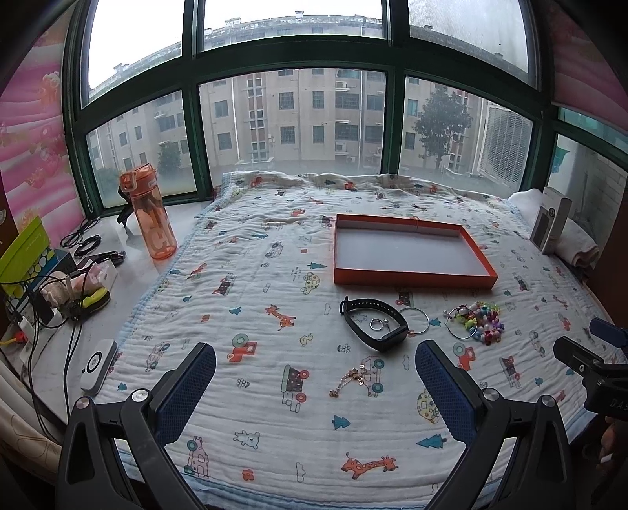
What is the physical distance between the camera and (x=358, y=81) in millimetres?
524

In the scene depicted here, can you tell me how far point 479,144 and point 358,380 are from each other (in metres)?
0.843

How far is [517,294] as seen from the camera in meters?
0.342

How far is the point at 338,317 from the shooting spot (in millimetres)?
327

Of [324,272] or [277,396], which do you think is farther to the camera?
[324,272]

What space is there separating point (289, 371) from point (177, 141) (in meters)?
0.786

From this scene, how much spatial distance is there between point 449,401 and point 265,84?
78.1cm

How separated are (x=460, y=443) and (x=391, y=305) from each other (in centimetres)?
21.9

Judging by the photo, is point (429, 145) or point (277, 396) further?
point (429, 145)

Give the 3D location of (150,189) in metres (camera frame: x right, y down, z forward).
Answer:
(-0.334, -0.171, 0.388)

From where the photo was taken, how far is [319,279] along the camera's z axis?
39.1 centimetres

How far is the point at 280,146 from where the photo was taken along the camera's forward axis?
0.666 m

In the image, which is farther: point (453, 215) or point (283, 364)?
point (453, 215)

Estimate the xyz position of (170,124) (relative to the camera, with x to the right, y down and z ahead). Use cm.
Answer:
(-47.7, -49.1, 58.0)

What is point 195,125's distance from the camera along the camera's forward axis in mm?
578

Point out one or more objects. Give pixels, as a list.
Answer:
- gold chain (350, 381)

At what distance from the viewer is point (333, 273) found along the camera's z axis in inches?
15.82

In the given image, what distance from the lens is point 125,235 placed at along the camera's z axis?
0.594 metres
